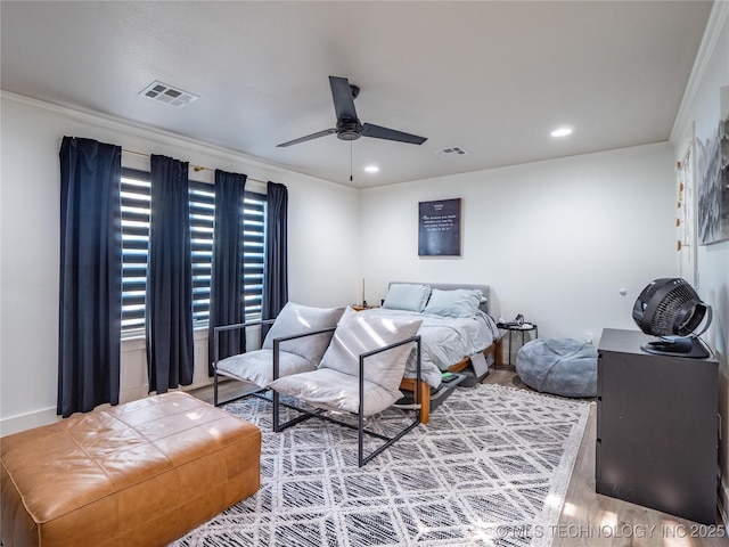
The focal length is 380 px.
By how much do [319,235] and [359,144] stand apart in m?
1.85

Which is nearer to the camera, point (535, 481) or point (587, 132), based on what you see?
point (535, 481)

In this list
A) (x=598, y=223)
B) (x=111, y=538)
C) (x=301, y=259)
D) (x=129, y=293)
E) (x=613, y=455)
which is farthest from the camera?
(x=301, y=259)

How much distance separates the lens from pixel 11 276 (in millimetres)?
2840

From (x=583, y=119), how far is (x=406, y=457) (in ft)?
10.2

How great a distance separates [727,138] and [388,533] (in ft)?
8.13

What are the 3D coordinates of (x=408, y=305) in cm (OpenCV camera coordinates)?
(58, 43, 504)

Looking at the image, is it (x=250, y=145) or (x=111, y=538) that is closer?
(x=111, y=538)

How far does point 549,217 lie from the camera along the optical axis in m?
4.58

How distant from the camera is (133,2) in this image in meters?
1.85

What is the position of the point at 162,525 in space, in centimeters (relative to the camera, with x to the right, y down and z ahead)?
(-92, 114, 172)

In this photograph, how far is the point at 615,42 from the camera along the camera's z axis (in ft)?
7.11

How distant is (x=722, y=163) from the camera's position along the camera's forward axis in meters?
1.86

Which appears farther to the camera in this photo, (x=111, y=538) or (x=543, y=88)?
(x=543, y=88)

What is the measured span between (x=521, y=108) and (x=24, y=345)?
4292 millimetres

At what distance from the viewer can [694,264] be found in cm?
286

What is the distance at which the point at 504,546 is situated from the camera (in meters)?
1.75

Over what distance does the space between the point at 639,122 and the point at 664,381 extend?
2523 millimetres

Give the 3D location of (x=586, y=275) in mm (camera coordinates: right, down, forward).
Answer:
(2534, 20, 4336)

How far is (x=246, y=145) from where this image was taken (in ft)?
13.2

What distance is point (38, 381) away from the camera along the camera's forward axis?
9.74 feet

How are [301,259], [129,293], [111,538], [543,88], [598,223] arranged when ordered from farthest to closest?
[301,259] > [598,223] > [129,293] > [543,88] > [111,538]

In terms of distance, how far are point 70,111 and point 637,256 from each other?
5508 mm
